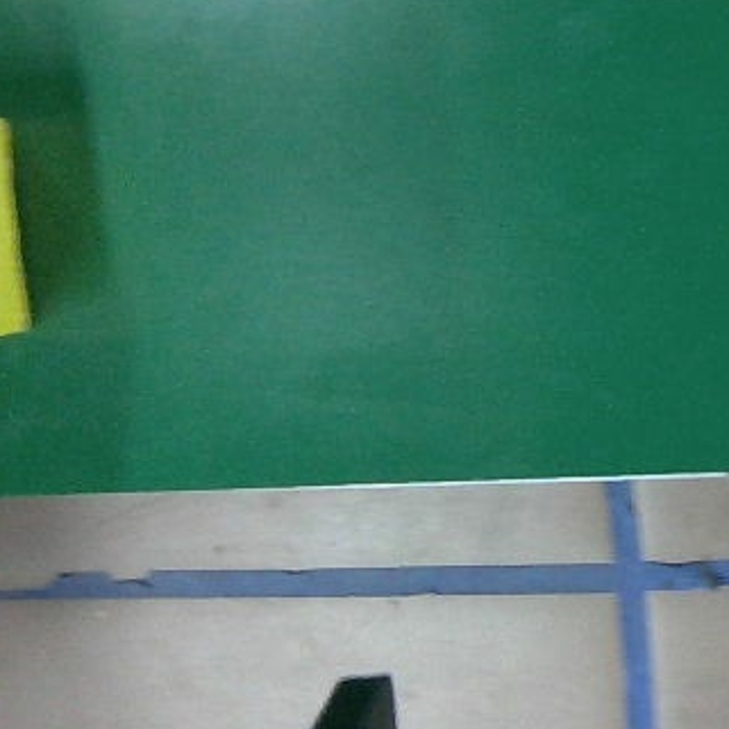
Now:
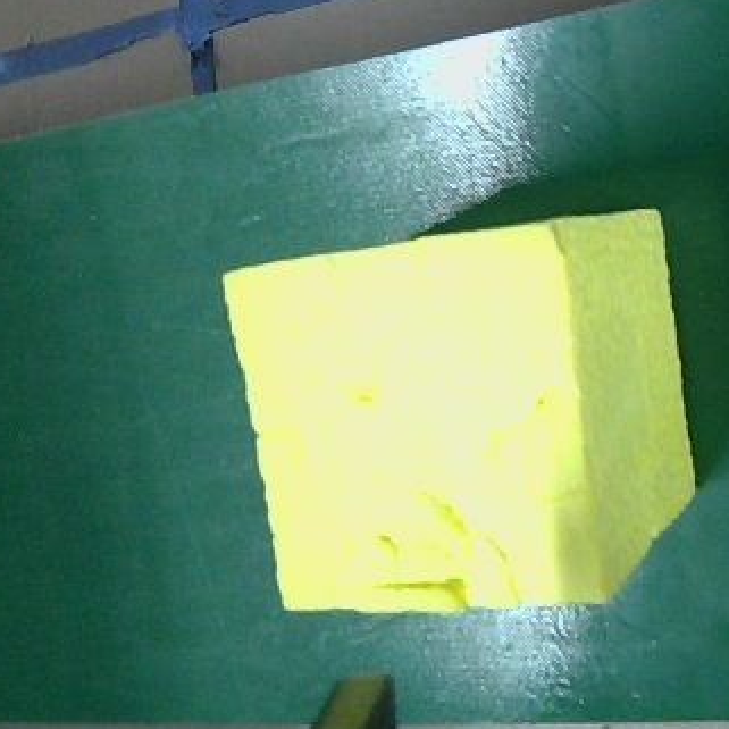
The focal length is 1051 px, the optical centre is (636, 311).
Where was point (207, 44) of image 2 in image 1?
out of view
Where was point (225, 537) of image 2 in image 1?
out of view
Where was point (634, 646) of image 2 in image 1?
[180, 437]
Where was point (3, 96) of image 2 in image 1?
out of view
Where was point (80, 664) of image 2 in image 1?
out of view
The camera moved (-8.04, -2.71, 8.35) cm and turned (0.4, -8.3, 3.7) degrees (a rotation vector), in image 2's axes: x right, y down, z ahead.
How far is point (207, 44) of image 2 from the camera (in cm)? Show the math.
Same point in image 1: out of view, so can't triangulate
Depth: about 31.9 cm
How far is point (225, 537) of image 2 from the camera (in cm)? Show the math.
Same point in image 1: out of view, so can't triangulate
Depth: about 25.2 cm
